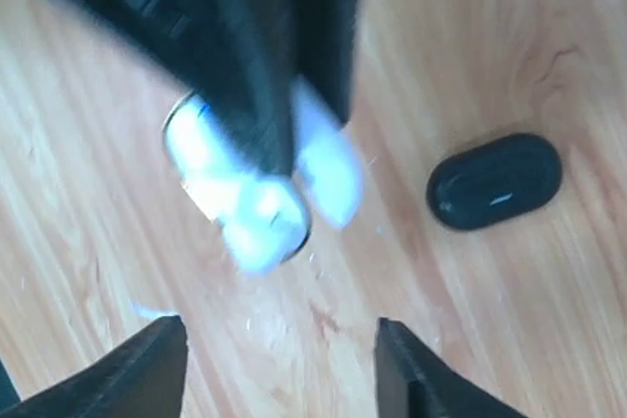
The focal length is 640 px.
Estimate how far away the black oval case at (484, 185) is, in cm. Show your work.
Actual size ~ 6.6 cm
Endpoints: (428, 205), (559, 159)
Apparent size = sqrt((559 - 428)**2 + (205 - 159)**2) = 139 px
Depth = focal length * actual size / apparent size = 640 * 6.6 / 139 = 30.4 cm
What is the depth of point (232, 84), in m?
0.142
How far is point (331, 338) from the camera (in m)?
0.361
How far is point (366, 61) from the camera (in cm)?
32.9
